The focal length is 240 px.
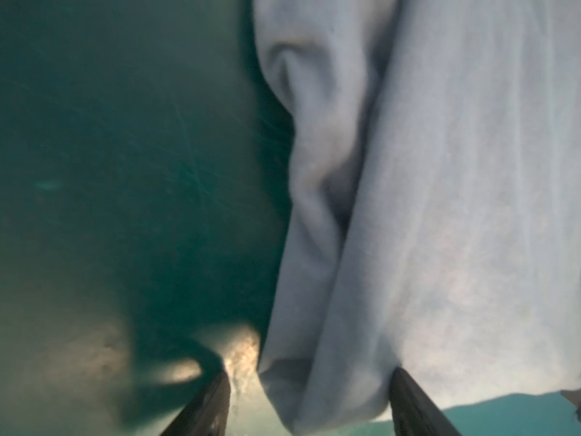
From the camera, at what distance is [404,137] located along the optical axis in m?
0.071

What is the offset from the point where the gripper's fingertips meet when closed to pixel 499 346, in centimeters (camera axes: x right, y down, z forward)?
(9.3, 0.2, 1.4)

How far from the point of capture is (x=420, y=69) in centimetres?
6.9

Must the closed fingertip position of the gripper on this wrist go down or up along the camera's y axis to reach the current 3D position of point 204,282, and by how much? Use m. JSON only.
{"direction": "up", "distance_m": 0.034}

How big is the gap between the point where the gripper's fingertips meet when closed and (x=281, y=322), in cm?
2.0

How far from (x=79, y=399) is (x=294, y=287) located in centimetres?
7.5

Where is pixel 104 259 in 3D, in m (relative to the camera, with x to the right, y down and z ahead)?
(-0.054, 0.011, 0.076)

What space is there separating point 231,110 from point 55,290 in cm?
6.9

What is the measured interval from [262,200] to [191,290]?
3.8cm

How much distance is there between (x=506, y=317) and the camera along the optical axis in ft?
0.338

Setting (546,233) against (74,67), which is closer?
(74,67)

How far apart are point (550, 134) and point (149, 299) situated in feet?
0.555

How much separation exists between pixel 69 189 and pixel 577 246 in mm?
228

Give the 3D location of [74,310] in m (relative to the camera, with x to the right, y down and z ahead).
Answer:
(-0.063, 0.025, 0.076)

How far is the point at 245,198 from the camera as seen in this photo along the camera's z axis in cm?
8.6

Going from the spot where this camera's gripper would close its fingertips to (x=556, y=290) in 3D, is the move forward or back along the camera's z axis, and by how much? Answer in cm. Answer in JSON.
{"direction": "forward", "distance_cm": 2.7}

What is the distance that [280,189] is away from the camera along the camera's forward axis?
0.089m

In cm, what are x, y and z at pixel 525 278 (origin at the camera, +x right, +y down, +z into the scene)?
(10.8, 2.6, 10.3)

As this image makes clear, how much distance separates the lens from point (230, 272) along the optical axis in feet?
0.292

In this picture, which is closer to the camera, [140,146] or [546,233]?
[140,146]

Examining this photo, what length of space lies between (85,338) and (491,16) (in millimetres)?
160

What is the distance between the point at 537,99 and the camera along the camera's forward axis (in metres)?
0.092

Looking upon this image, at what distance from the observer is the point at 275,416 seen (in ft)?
0.348

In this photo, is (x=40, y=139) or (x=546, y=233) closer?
(x=40, y=139)

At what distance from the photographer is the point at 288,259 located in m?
0.091
